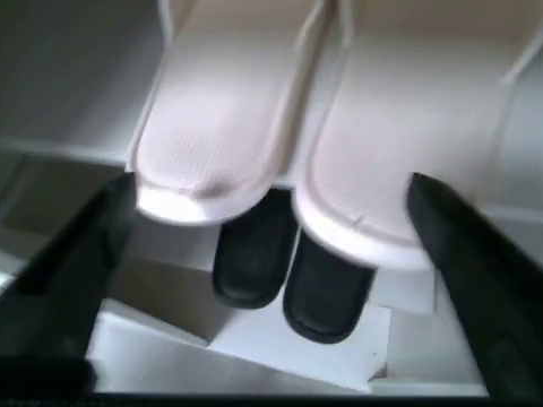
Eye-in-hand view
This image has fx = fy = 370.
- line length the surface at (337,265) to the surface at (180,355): 20.0 inches.
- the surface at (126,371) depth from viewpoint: 30.0 inches.
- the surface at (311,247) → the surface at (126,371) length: 23.5 inches.
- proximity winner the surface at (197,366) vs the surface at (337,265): The surface at (337,265).
